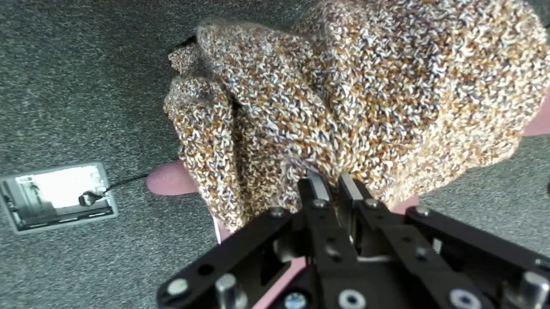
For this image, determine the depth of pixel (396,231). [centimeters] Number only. 9.9
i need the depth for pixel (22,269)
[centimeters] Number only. 104.7
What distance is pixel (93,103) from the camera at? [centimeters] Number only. 90.7
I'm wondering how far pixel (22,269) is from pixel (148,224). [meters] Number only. 0.473
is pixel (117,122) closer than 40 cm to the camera no
